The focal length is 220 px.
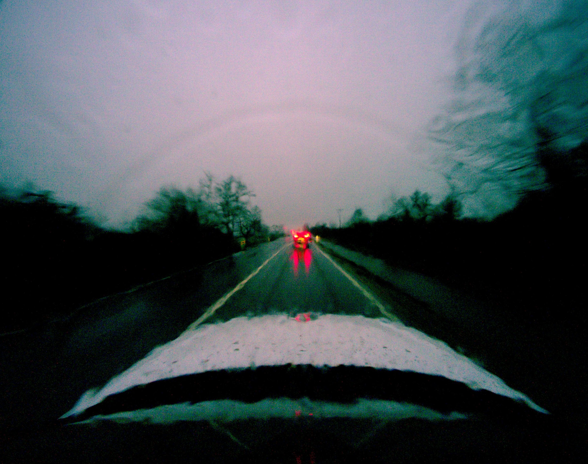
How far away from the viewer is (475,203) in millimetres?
12150

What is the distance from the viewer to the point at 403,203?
15317 mm

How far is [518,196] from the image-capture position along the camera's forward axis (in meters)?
11.5

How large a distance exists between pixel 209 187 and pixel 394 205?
2148 cm

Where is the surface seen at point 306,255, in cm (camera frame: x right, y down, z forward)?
(83, 238, 2130)

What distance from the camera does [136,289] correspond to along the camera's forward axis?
701 cm

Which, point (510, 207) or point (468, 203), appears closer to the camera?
point (468, 203)

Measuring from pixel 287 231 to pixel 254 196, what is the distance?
870 cm

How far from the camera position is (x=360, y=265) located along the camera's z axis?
10.4m

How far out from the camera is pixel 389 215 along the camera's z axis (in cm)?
1652

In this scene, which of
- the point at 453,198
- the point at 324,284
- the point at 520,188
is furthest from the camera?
the point at 453,198

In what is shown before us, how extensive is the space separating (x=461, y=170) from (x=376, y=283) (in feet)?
36.9

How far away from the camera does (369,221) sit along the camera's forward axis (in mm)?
24327

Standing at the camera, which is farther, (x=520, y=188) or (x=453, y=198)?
(x=453, y=198)

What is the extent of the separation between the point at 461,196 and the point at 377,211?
215 inches

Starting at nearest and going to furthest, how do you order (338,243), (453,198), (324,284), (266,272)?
(324,284) → (266,272) → (453,198) → (338,243)

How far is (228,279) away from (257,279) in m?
0.95

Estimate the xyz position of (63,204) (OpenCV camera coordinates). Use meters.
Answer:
(-9.45, -1.05, 8.88)

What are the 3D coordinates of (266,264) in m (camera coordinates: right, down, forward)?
(-1.63, 1.74, 11.44)

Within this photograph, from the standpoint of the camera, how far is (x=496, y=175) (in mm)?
12921

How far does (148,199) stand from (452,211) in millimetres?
59467

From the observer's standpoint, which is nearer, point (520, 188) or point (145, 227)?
point (520, 188)

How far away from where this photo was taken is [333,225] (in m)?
44.1
